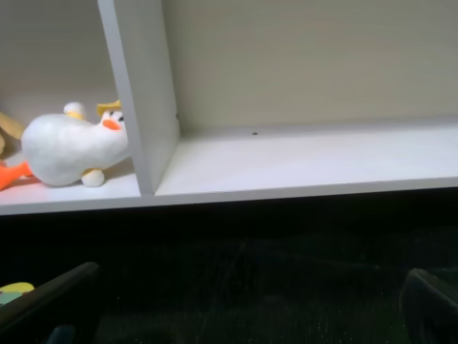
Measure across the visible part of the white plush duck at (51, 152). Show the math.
Real span ≈ 7.5 cm
Endpoints: (49, 115), (53, 186)
Span in the image = √((53 − 49)² + (186 − 115)²) = 71 px
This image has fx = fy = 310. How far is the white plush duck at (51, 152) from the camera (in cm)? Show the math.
Depth = focal length × real span ÷ span in the image = 310 × 7.5 ÷ 71 = 32.7 cm
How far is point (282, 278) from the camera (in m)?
0.329
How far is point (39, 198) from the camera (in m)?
0.321
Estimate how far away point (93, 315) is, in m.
0.090
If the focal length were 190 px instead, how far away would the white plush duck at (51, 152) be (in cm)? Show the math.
Depth = focal length × real span ÷ span in the image = 190 × 7.5 ÷ 71 = 20.1 cm
